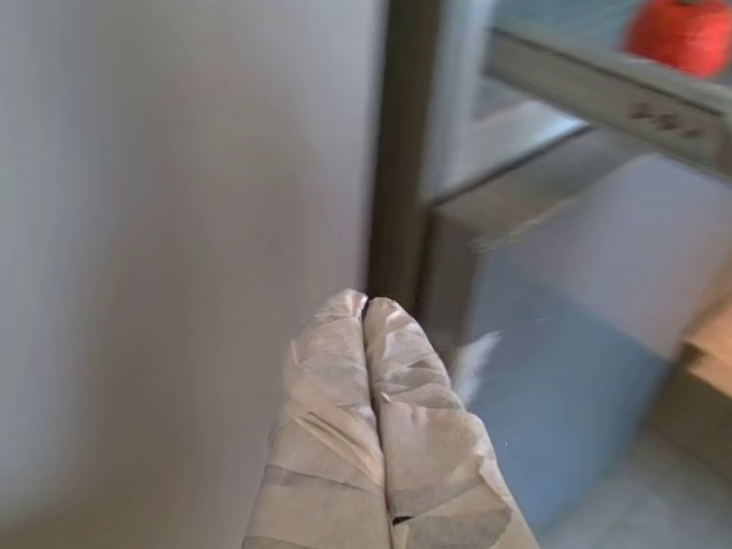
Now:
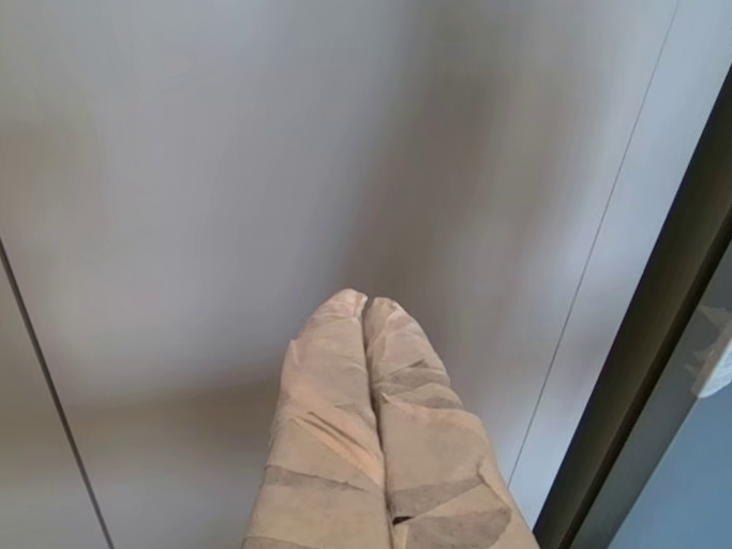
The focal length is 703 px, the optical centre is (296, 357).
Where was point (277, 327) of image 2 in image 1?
out of view
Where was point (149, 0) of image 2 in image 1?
out of view
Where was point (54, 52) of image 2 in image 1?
out of view
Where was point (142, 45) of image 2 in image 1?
out of view
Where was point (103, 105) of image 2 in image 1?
out of view
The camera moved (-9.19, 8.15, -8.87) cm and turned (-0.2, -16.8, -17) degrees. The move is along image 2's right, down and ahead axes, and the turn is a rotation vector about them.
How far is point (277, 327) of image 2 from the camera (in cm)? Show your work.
Same point in image 1: out of view, so can't triangulate
Depth by eye ≈ 54.4 cm
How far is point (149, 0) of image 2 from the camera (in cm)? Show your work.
Same point in image 1: out of view, so can't triangulate
Depth by eye ≈ 35.9 cm
